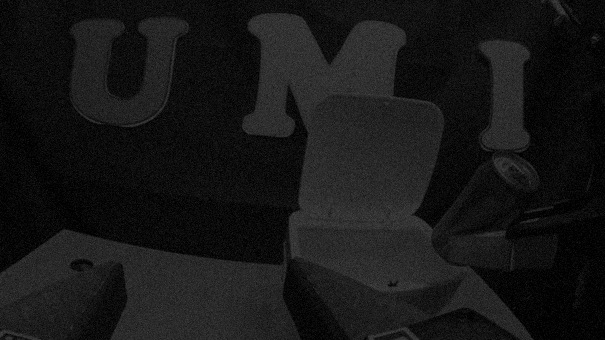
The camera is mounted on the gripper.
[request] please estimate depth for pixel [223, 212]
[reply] The depth of pixel [223, 212] is 736 mm.
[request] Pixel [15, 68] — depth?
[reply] Measured from the camera, pixel [15, 68] is 551 mm away.
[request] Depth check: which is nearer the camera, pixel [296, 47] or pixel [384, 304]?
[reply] Of pixel [296, 47] and pixel [384, 304], the shallower in depth is pixel [384, 304].
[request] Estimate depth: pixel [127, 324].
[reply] Along the camera's viewing axis, pixel [127, 324] is 490 mm out.
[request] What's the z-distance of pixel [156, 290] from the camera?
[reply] Pixel [156, 290] has a depth from the camera of 616 mm.
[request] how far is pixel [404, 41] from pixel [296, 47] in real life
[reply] Measured point to point, pixel [296, 47] and pixel [404, 41] are 244 mm apart.
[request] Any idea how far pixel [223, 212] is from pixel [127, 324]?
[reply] Pixel [223, 212] and pixel [127, 324] sit about 357 mm from each other.
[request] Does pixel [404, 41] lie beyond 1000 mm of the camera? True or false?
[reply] false
